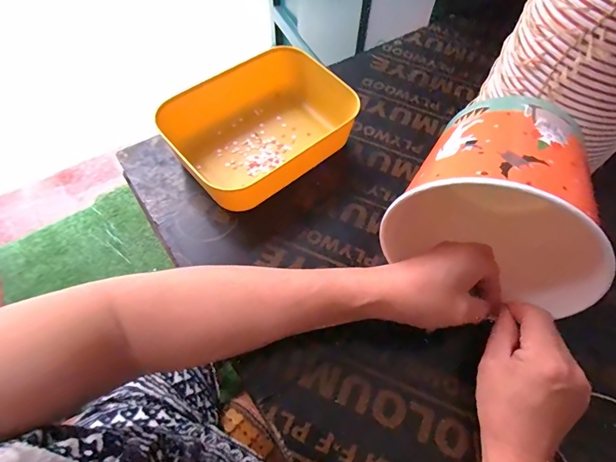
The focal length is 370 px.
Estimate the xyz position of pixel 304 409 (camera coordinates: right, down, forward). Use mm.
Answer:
(-2, 147, 309)

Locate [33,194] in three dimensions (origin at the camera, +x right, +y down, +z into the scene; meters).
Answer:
(-0.987, -0.131, 1.419)

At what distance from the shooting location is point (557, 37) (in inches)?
12.25

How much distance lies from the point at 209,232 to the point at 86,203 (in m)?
1.211

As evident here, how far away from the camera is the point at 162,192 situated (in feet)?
1.343

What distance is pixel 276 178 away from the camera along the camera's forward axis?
0.370m

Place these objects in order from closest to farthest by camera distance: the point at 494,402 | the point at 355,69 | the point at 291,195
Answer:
the point at 494,402 < the point at 291,195 < the point at 355,69

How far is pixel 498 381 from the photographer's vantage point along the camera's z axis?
0.891 ft

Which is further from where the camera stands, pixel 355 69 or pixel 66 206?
pixel 66 206

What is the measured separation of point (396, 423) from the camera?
304 mm

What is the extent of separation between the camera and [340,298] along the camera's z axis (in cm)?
28.7

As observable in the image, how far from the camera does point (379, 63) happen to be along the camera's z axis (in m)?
0.529

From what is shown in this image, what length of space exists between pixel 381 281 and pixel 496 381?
114 millimetres

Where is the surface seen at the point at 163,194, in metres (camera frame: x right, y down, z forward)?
(-0.152, -0.038, 0.408)

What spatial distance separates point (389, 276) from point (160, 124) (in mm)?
286

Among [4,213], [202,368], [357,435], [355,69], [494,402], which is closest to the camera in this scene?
[494,402]

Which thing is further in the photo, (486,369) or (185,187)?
(185,187)

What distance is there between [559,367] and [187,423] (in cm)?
46.2

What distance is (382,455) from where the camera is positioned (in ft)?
0.959

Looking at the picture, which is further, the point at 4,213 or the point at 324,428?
the point at 4,213

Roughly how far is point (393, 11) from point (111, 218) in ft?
3.683

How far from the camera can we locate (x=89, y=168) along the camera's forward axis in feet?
5.026

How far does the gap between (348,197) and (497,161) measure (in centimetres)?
18.2
